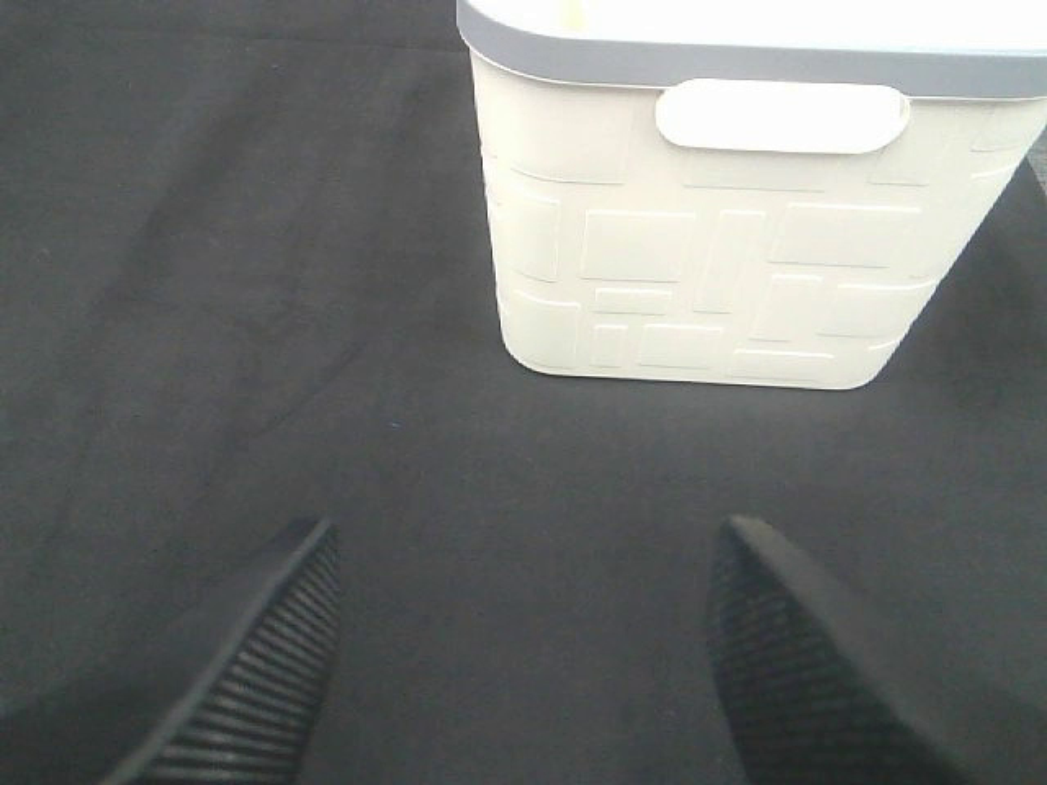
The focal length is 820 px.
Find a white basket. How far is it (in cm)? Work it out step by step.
Location: (736, 246)
Edge pixels: (486, 195), (1000, 195)
Apparent size = 1000 - 486 = 514 px
Physical size: about 21.7 cm
Depth = focal length * physical size / apparent size = 820 * 21.7 / 514 = 34.6 cm
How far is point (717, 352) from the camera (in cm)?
42.9
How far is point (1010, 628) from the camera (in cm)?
36.6
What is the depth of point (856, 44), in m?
0.29
